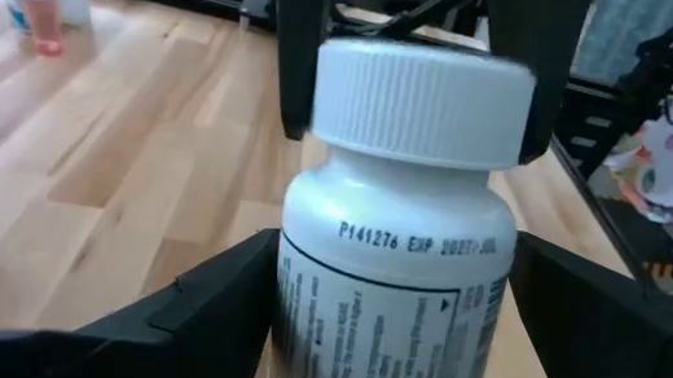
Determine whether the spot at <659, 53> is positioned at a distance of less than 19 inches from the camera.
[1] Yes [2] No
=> 2
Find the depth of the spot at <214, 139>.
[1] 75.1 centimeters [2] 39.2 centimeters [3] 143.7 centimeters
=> 2
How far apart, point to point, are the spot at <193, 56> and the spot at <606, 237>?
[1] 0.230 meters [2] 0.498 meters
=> 2
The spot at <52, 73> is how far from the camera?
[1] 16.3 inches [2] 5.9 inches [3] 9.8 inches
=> 1
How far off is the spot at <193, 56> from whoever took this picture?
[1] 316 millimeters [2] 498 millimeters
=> 2
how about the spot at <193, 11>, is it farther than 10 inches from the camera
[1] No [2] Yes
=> 2
